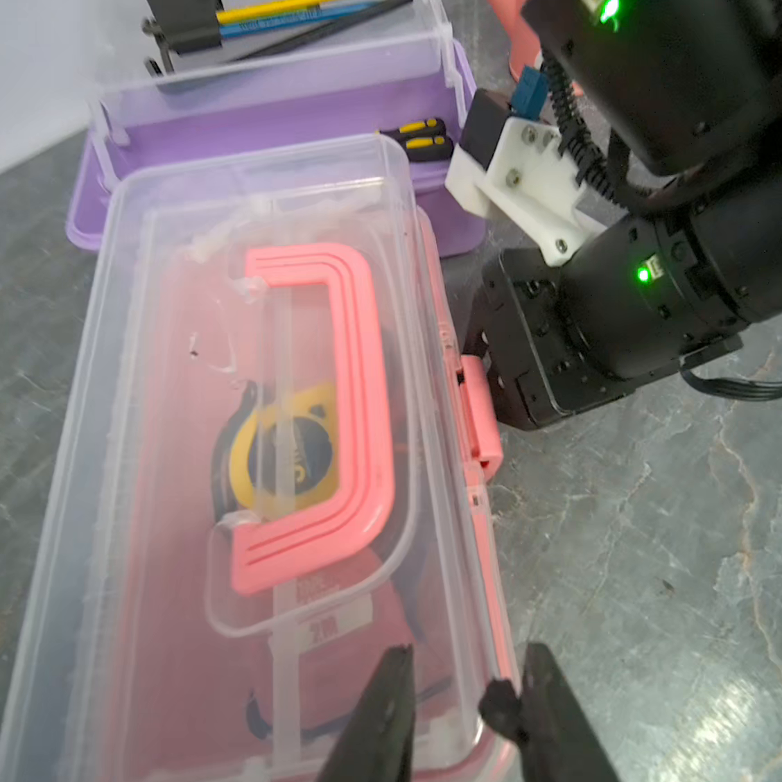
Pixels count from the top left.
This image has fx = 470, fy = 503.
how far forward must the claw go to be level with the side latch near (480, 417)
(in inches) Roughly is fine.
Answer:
Roughly 4 in
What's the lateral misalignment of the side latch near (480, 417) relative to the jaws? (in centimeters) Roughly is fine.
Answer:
Right: 1 cm
